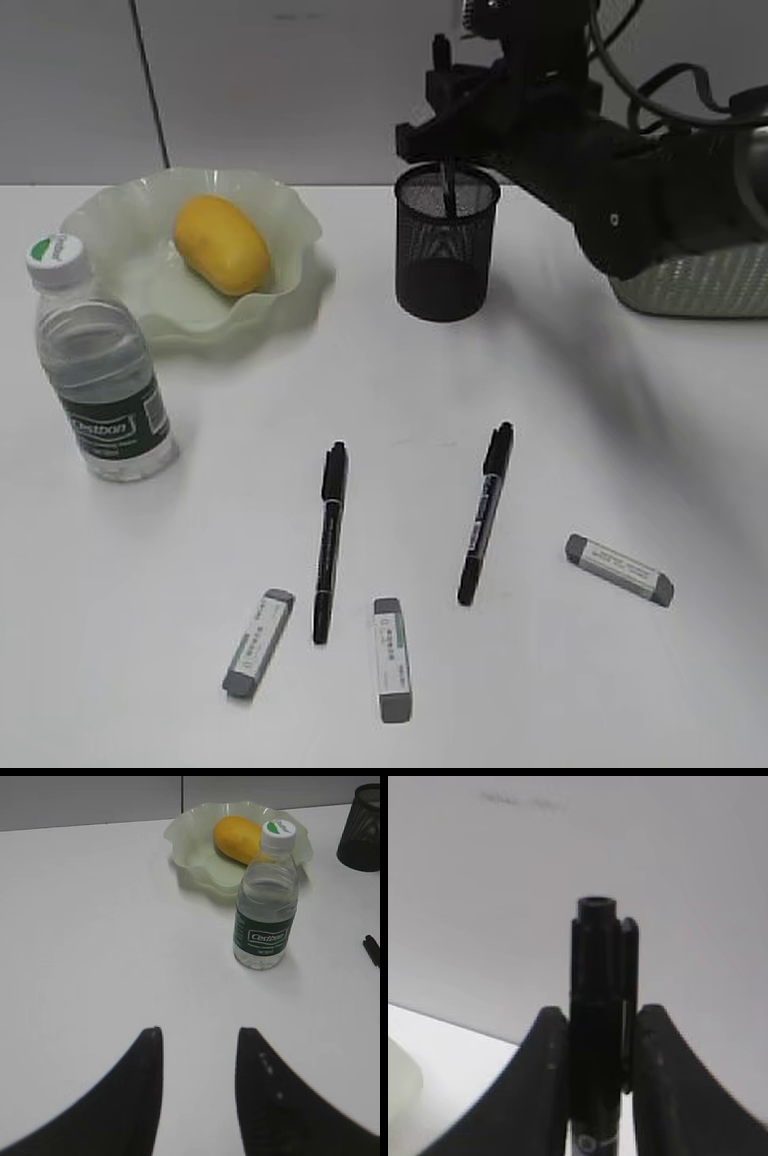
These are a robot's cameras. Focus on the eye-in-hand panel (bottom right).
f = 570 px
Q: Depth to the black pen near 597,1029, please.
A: Roughly 113 mm.
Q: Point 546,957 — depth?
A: Roughly 307 mm.
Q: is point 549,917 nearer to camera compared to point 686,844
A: No.
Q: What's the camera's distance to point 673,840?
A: Roughly 244 mm.
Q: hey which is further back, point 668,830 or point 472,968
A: Point 472,968.
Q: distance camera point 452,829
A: Roughly 292 mm.
